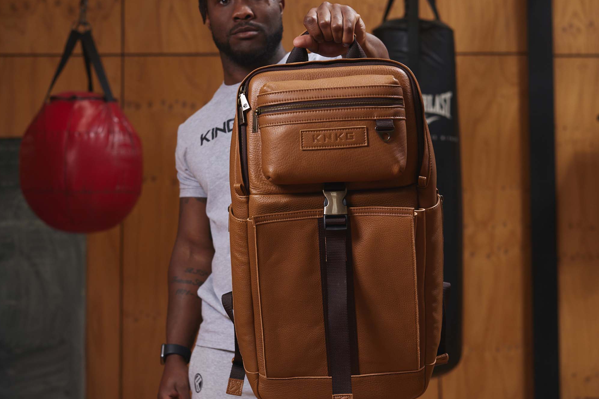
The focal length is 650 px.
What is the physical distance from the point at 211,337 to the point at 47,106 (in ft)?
5.01

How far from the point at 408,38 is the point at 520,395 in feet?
6.22

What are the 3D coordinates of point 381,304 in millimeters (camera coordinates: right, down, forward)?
(118, 152, 930)

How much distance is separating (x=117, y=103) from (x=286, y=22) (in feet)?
3.50

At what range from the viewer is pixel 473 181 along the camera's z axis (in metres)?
3.21

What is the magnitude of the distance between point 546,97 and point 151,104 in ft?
6.37

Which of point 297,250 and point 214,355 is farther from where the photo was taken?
point 214,355

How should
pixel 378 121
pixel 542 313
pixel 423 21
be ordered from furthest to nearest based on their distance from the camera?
1. pixel 542 313
2. pixel 423 21
3. pixel 378 121

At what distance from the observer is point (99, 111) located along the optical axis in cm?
246

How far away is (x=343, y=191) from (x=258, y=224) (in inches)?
5.1

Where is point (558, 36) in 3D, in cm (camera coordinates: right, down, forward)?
(129, -82, 323)

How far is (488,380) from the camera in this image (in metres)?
3.17

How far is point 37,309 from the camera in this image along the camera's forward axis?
317 cm

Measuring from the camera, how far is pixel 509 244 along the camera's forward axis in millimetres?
3205

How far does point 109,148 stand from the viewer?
95.1 inches

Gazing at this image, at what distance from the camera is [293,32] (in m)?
3.21

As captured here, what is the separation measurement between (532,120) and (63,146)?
215cm

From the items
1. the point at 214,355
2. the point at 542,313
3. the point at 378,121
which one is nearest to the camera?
the point at 378,121

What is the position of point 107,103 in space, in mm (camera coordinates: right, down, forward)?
(-728, -365, 2497)

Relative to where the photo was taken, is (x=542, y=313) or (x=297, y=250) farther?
(x=542, y=313)

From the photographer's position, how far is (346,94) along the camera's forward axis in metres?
0.90

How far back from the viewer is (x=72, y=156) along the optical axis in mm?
2362

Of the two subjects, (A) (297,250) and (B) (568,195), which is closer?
(A) (297,250)
